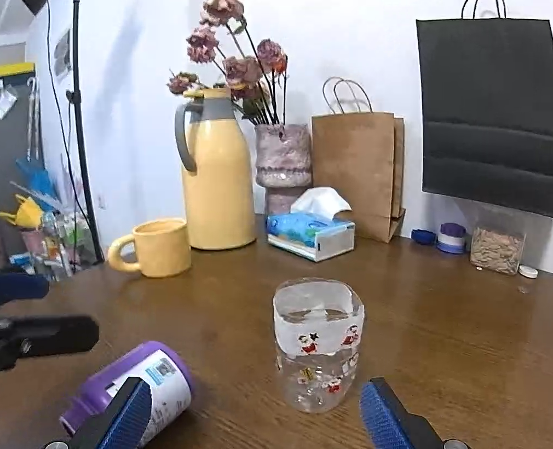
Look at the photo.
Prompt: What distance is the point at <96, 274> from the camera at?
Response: approx. 545 mm

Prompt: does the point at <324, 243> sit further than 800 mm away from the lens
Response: no

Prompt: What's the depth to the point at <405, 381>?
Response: approx. 267 mm

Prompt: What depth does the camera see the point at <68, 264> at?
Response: approx. 1710 mm

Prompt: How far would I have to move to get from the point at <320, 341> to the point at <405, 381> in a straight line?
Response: approx. 124 mm

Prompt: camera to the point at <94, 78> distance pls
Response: approx. 1452 mm

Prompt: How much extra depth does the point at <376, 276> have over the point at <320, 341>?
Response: approx. 292 mm

